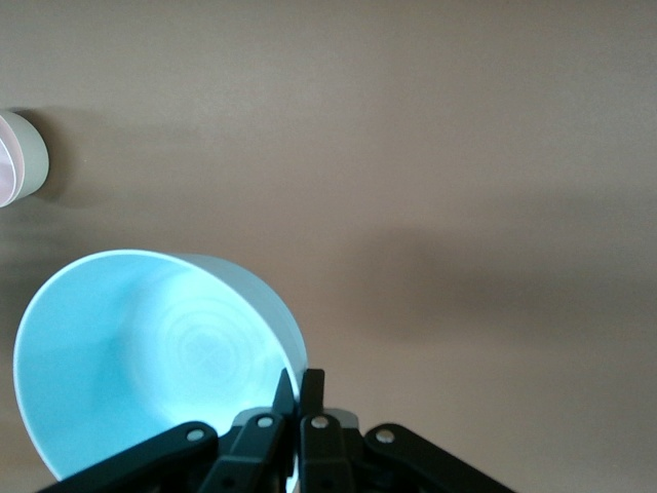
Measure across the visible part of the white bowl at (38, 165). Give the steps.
True size ≈ 9.2 cm
Edge pixels: (24, 118), (24, 197)
Size in pixels = 197 - 118 = 79 px
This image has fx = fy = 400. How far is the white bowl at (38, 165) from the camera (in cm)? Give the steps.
Depth = focal length * true size / size in pixels = 400 * 9.2 / 79 = 46.6 cm
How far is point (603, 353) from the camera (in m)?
0.419
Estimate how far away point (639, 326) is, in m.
0.405
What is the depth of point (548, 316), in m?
0.420
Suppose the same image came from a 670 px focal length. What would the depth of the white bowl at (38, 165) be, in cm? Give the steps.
Depth = focal length * true size / size in pixels = 670 * 9.2 / 79 = 78.0 cm
